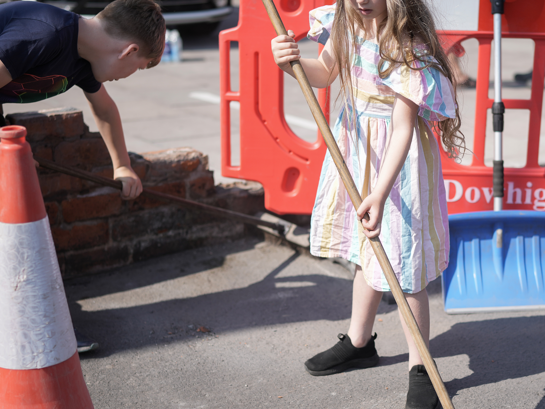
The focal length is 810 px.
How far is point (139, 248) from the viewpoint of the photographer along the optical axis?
4.10 meters

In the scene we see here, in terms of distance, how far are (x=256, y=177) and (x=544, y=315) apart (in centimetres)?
153

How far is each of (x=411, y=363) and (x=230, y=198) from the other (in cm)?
174

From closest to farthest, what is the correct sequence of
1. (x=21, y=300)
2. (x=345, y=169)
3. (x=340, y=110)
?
(x=21, y=300) < (x=345, y=169) < (x=340, y=110)

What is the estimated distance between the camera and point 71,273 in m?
3.90

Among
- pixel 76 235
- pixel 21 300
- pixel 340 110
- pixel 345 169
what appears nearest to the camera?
pixel 21 300

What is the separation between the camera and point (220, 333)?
3.43 meters

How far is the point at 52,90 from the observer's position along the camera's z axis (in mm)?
2913

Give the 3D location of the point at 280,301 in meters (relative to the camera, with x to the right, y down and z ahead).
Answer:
(0.04, 0.45, 3.76)

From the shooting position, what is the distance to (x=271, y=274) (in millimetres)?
4026

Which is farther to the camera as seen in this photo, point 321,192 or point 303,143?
point 303,143

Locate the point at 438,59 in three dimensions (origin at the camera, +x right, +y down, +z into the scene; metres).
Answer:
(0.54, -0.47, 2.65)

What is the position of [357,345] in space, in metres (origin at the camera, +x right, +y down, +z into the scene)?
(0.32, 0.53, 3.05)

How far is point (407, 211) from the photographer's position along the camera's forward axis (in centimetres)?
281

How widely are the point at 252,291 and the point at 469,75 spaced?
4.76 m

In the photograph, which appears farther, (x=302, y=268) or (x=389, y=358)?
(x=302, y=268)

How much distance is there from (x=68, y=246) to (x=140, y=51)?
1.36 m

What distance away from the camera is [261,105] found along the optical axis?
401 centimetres

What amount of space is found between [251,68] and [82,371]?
1.87 meters

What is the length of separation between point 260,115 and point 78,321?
1.34m

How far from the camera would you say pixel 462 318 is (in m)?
3.61

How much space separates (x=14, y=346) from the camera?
2214mm
